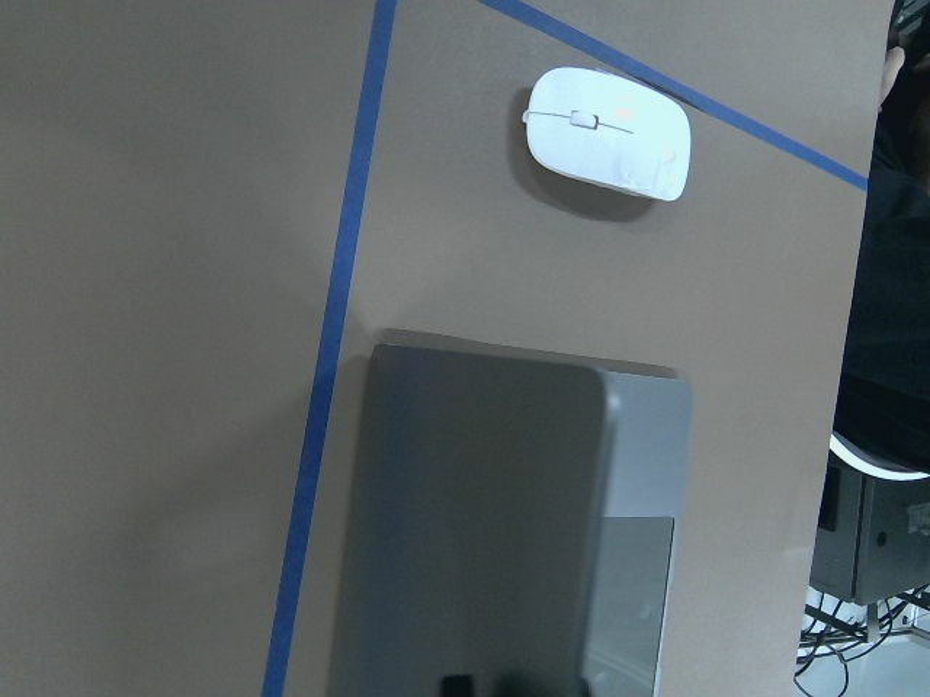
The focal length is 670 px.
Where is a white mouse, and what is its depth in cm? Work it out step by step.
Location: (602, 129)
Opposite edges: (595, 183), (623, 79)
Span in the image = √((623 − 595)² + (183 − 79)²) = 108 px
True span ≈ 5.8 cm
Depth = focal length × true span ÷ span in the image = 670 × 5.8 ÷ 108 = 36.0 cm
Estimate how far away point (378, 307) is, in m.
0.326
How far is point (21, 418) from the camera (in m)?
0.255
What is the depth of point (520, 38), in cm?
35.7
